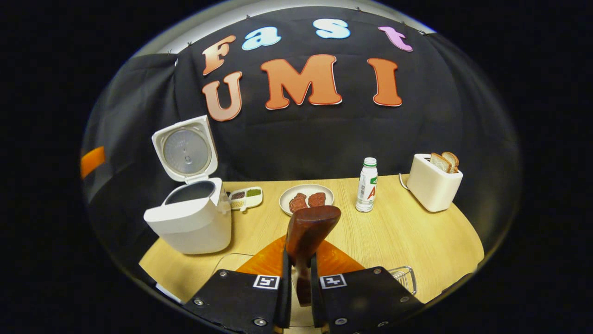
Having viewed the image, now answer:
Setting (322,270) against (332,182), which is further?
(332,182)

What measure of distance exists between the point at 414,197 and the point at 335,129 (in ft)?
1.613

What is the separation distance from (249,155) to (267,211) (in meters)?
0.388

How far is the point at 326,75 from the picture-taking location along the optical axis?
540mm

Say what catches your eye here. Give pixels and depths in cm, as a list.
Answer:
- wooden table (399,236): 30.2 cm
- wooden spoon (308,231): 7.8 cm
- plate (307,192): 60.3 cm

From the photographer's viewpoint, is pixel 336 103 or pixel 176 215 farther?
pixel 336 103

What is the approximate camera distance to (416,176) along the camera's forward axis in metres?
0.436

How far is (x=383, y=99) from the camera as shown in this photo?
0.542m

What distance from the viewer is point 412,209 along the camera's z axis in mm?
386

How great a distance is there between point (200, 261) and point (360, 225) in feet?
1.637

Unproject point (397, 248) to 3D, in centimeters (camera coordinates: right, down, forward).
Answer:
(25.4, 23.0, 26.7)

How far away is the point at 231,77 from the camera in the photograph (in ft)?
1.880

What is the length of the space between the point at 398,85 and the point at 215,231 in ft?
3.161

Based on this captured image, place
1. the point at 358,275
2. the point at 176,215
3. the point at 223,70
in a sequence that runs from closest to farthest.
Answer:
the point at 358,275 → the point at 176,215 → the point at 223,70

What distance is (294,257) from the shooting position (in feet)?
0.305

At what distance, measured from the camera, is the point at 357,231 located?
0.370m

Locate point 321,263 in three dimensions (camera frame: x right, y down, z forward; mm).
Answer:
(17, 78, 88)

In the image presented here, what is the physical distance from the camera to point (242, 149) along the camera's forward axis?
29.89 inches
